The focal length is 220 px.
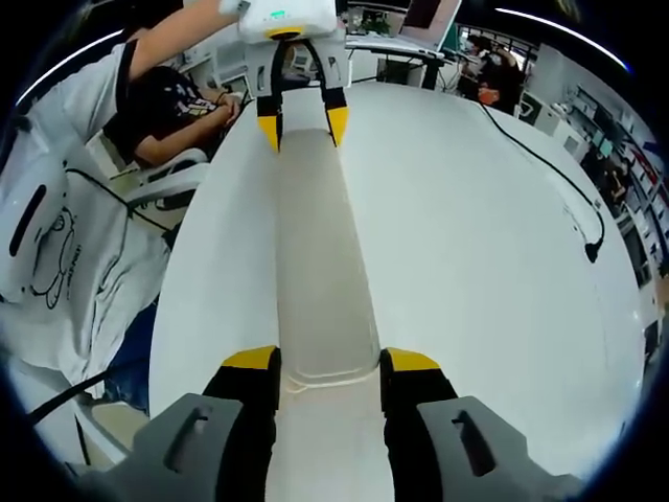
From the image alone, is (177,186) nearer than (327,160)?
No

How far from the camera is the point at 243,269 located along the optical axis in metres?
0.169

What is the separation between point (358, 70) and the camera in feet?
4.550

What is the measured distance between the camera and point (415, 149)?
0.261 meters

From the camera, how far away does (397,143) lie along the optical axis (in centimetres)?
26.6

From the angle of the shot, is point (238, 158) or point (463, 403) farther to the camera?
point (238, 158)

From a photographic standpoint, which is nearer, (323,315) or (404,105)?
(323,315)

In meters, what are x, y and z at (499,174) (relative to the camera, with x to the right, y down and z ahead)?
(0.252, -0.115, 0.247)

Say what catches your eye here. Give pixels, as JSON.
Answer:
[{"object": "white printed shirt", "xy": [63, 241]}, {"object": "black cable", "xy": [593, 251]}]

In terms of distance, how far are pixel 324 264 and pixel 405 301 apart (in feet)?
0.237

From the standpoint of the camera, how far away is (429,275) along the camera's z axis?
16.6 cm

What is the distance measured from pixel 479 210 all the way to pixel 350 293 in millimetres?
191

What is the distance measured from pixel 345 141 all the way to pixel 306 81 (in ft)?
0.988

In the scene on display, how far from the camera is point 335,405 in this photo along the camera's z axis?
4.62 inches

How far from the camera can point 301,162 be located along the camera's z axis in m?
0.181

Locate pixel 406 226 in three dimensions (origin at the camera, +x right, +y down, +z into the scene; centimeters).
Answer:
(6.7, -2.2, 19.1)

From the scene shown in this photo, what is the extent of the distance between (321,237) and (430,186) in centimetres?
15.6

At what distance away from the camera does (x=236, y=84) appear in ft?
6.708
